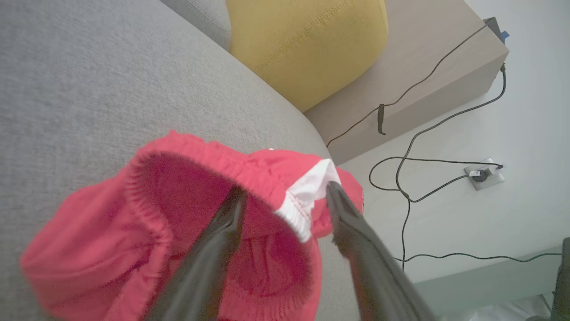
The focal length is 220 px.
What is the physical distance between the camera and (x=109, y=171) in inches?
4.72

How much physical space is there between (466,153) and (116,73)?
949 millimetres

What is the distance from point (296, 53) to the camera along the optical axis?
0.556 m

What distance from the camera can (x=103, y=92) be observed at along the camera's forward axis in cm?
13.4

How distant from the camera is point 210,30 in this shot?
0.507 m

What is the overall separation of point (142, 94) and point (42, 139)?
0.074 metres

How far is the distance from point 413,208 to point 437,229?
0.099m

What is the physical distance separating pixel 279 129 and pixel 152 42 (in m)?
0.213

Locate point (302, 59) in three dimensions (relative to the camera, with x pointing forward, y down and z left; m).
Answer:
(0.576, -0.296, -0.047)

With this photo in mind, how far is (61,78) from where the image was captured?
4.58 inches

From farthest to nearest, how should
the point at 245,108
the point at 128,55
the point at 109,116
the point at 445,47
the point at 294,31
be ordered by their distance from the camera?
1. the point at 445,47
2. the point at 294,31
3. the point at 245,108
4. the point at 128,55
5. the point at 109,116

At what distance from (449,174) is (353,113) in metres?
0.393

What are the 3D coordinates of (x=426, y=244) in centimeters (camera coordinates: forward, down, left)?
(74.2, 25.9, -49.0)

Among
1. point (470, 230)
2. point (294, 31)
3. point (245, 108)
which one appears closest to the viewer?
point (245, 108)

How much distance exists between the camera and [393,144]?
83.5cm

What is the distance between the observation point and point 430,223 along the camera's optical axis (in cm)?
74.0

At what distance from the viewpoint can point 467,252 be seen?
2.247 ft

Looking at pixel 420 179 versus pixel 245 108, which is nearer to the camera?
pixel 245 108

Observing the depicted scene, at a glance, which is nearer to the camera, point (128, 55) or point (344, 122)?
point (128, 55)

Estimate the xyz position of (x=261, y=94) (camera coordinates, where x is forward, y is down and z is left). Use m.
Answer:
(0.382, -0.133, 0.041)

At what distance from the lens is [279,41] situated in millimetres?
527

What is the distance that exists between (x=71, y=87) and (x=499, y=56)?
0.843m

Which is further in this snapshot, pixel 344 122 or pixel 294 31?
pixel 344 122
